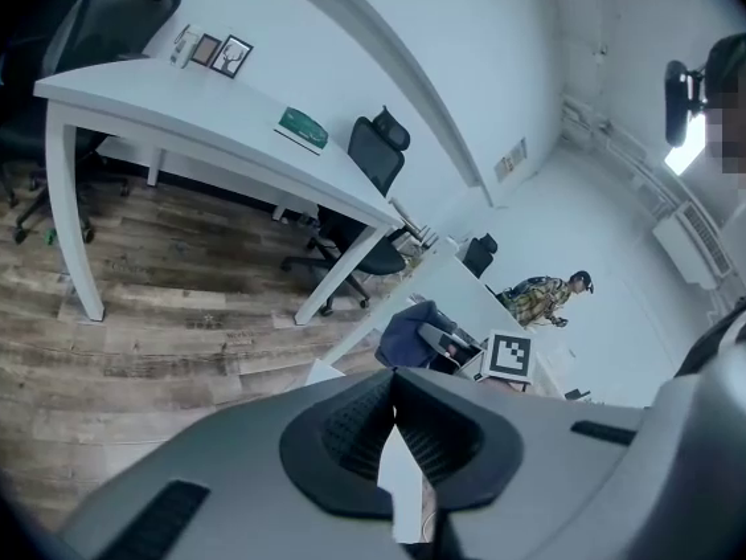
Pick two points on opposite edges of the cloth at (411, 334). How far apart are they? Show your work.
Physical size ≈ 10.3 cm
Opposite edges: (390, 319), (436, 353)
Apparent size = √((436 − 390)² + (353 − 319)²) = 57 px
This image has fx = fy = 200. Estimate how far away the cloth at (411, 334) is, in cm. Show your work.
Depth = focal length × physical size ÷ apparent size = 200 × 10.3 ÷ 57 = 36.1 cm
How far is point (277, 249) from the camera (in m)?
1.22
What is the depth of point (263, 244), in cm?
116.6
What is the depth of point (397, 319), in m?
0.36
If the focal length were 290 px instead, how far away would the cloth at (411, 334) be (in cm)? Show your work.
Depth = focal length × physical size ÷ apparent size = 290 × 10.3 ÷ 57 = 52.4 cm
